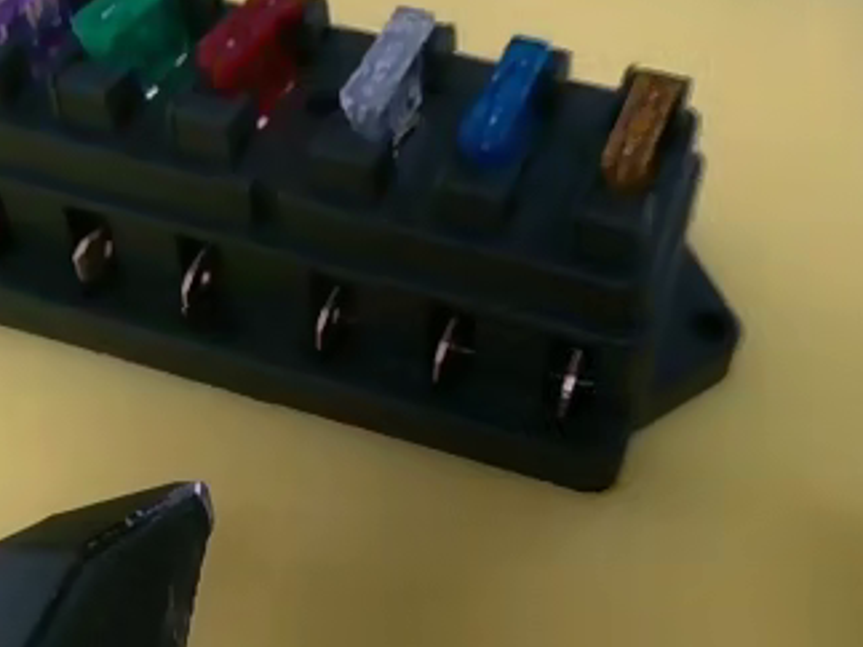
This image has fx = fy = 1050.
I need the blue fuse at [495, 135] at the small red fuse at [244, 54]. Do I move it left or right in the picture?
left
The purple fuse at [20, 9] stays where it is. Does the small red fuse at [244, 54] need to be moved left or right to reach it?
left
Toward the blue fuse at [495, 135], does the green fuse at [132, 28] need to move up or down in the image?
down
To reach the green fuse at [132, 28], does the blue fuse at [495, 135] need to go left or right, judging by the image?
left
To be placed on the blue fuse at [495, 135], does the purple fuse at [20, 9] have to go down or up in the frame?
down
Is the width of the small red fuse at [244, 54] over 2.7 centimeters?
No.
